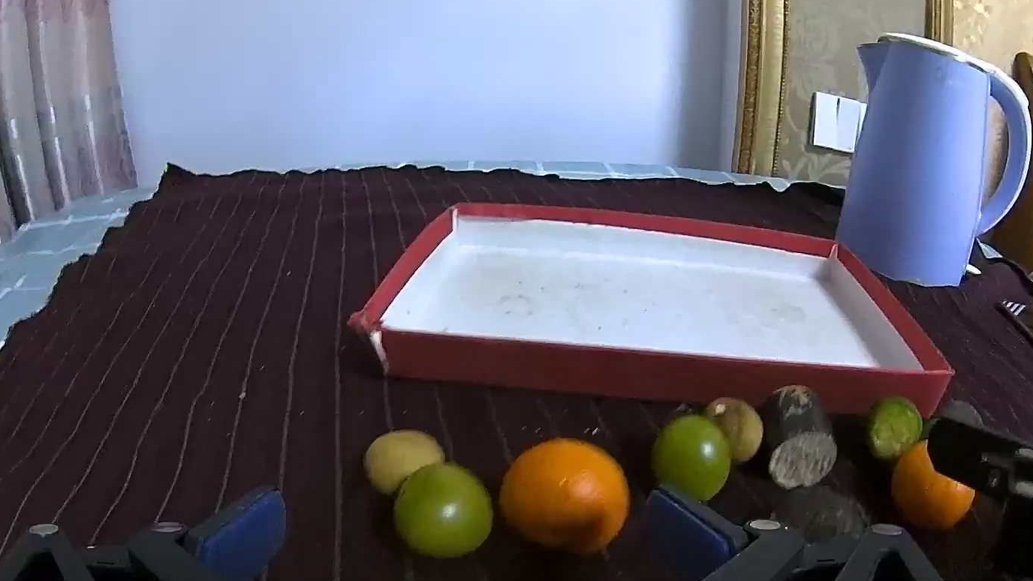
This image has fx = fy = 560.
With the photo rotated by two full turns, is the small orange at (566,495) to the left or right of the cut green citrus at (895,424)?
Left
Suppose a fan blew on the dark striped cloth at (191,366) from the side that faces the centre of the picture. Which way would it get pushed, left or right?
Left
For an arm entering from the left edge of the camera's view, which of the cut green citrus or the green tomato at (441,508) is first in line?
The green tomato
Reading the photo right to left like a line of Arabic text, do you come to the dark striped cloth at (191,366) after or before the photo's centre?
After
